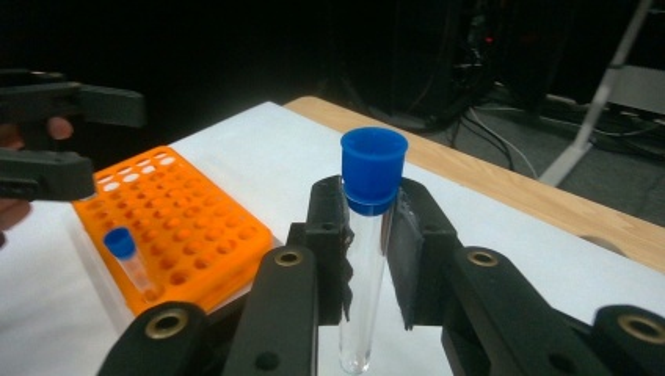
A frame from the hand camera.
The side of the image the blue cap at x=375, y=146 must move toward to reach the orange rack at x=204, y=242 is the left.
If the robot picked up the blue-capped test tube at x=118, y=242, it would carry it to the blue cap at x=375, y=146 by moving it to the right in the frame.
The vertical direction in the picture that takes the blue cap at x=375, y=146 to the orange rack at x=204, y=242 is down.
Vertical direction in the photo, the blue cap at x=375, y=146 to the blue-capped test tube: down.
